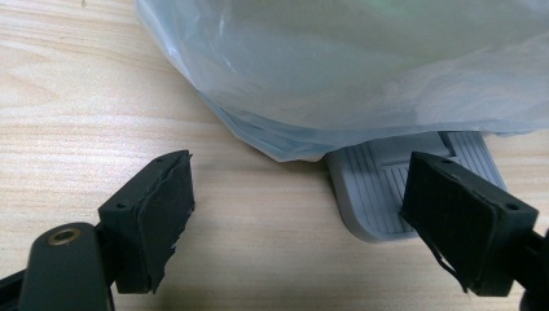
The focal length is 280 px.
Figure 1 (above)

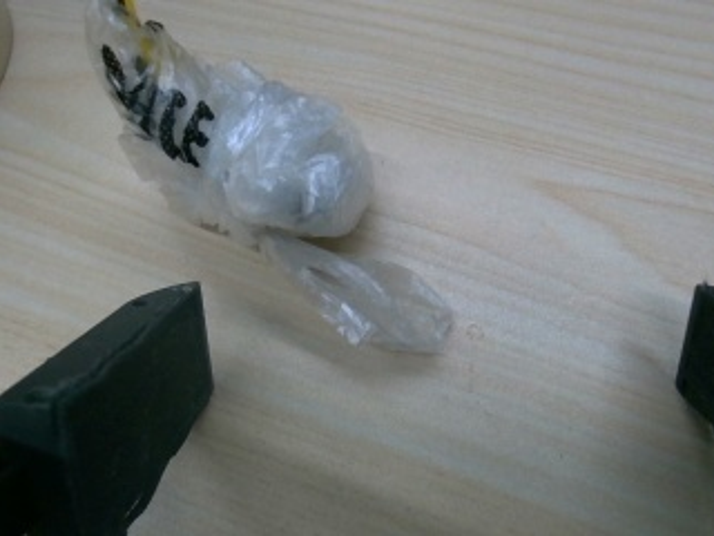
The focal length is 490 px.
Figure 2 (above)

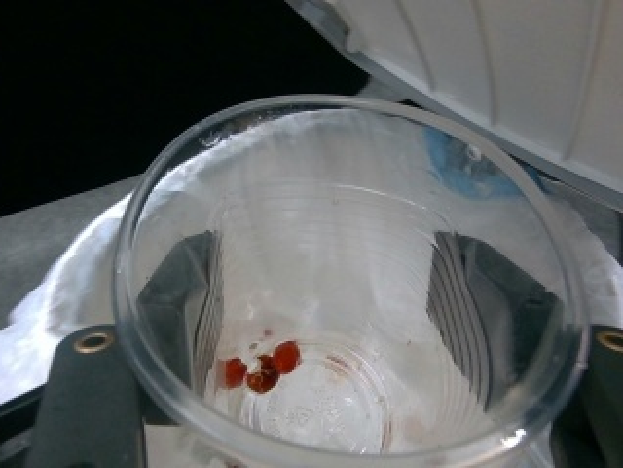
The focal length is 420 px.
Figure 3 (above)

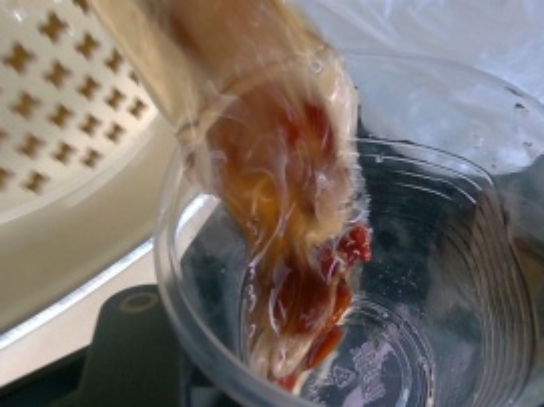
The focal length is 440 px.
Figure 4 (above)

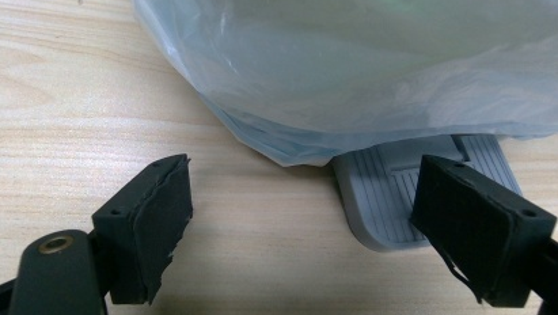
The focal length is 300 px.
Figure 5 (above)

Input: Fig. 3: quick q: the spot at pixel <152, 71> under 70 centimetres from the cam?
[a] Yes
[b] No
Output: [b] No
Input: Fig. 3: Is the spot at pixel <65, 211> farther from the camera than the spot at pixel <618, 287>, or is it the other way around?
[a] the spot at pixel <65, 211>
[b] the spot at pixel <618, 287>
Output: [a] the spot at pixel <65, 211>
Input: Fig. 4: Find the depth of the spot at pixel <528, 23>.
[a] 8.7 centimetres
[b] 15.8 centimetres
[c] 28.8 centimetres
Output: [b] 15.8 centimetres
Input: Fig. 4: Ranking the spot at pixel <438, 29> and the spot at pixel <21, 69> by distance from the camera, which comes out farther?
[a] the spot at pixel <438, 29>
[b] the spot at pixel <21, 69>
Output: [b] the spot at pixel <21, 69>
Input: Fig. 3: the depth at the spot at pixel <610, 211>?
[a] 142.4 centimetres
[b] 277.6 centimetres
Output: [a] 142.4 centimetres
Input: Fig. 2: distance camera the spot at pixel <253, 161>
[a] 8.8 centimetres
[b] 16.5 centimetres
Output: [a] 8.8 centimetres
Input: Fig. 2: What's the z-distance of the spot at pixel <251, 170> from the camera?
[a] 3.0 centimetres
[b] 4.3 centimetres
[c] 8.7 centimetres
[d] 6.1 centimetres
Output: [c] 8.7 centimetres
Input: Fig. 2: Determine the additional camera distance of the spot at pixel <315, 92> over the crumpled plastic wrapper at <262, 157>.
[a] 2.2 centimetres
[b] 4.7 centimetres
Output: [b] 4.7 centimetres
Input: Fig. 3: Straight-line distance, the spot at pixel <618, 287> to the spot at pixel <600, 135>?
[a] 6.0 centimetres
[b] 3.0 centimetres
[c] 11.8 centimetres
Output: [a] 6.0 centimetres
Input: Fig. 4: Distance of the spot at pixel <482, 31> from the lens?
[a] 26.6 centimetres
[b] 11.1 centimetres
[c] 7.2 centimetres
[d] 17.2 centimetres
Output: [d] 17.2 centimetres
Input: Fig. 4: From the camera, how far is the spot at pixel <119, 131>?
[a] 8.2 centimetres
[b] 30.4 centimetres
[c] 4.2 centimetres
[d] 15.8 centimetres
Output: [b] 30.4 centimetres
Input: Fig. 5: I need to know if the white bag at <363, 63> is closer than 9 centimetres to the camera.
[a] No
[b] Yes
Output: [b] Yes
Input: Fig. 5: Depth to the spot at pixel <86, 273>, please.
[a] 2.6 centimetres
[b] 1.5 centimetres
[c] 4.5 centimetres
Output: [c] 4.5 centimetres
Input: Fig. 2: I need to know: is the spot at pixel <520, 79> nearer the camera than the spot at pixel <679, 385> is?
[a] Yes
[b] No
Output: [b] No
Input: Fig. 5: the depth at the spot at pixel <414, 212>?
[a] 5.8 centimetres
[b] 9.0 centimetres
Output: [b] 9.0 centimetres
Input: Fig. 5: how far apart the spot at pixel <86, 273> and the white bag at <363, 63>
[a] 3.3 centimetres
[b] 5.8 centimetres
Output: [b] 5.8 centimetres
